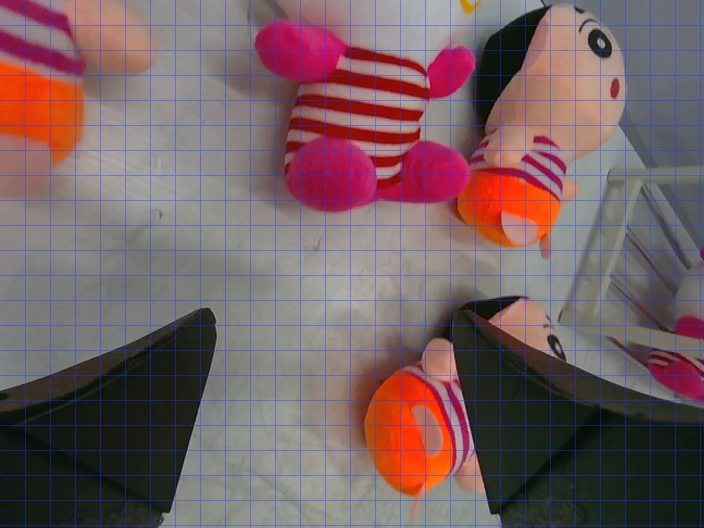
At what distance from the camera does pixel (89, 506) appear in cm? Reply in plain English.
The camera is 8 centimeters from pixel (89, 506).
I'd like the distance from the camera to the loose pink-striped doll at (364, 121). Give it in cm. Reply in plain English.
Around 22 centimeters.
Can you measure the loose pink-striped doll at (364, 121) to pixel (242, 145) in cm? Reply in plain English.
Roughly 7 centimeters.
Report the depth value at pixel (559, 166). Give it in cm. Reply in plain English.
That's 30 centimeters.
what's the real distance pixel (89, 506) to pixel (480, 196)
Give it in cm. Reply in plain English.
Straight line: 27 centimeters.
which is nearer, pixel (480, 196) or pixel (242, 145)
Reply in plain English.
Pixel (242, 145), by the look of it.
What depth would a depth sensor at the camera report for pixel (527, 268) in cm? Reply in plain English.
Its depth is about 42 centimeters.
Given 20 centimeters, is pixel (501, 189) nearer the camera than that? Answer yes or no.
No
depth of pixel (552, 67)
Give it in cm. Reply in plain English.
Around 27 centimeters.
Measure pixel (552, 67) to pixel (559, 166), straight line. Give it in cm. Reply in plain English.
Straight line: 7 centimeters.
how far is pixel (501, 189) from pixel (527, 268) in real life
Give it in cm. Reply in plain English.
Best guess: 15 centimeters.
